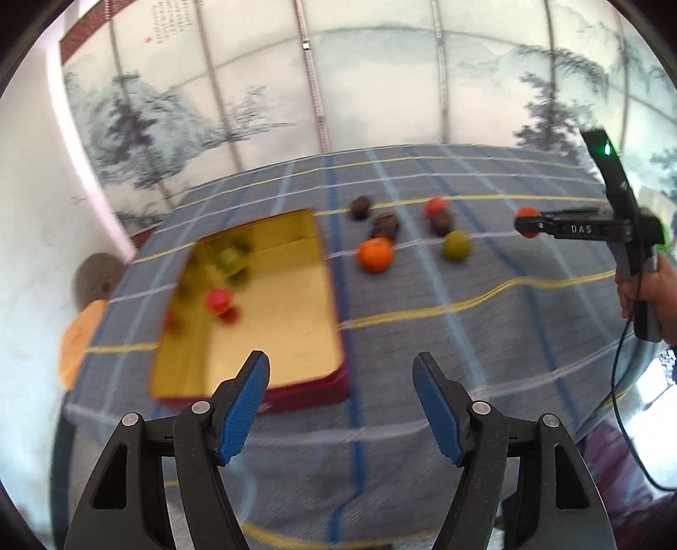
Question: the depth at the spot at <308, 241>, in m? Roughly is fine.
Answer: Approximately 0.35 m.

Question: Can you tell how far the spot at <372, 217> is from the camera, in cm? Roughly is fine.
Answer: Approximately 38 cm.

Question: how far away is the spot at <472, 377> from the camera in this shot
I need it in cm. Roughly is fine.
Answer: Approximately 19 cm.

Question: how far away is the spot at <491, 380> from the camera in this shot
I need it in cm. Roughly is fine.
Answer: Approximately 18 cm.

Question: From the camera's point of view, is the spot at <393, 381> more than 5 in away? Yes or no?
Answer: Yes.

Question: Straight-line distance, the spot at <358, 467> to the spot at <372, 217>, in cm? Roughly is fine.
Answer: Approximately 33 cm.

